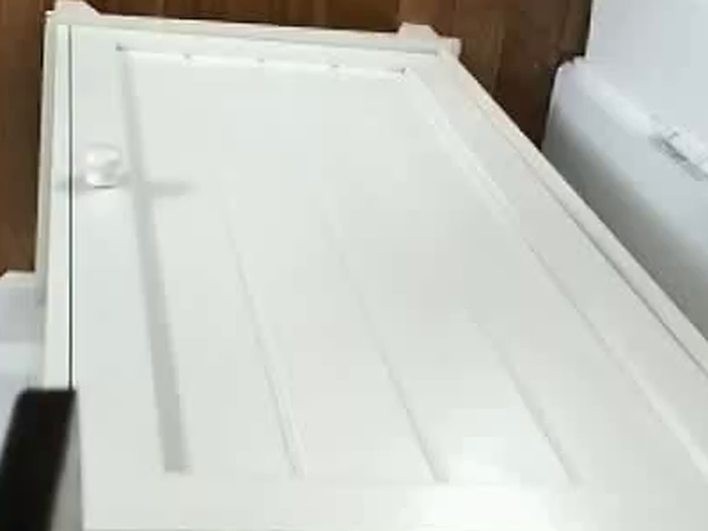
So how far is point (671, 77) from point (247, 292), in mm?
I get 565 mm.
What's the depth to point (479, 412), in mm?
Somewhere near 649 mm.
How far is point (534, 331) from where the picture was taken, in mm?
The depth is 731 mm.
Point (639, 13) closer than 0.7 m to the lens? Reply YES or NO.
NO
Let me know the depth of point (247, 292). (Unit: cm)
Close to 74.7 cm.
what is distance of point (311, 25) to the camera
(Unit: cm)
Point (311, 25) sits about 132.8 cm away.
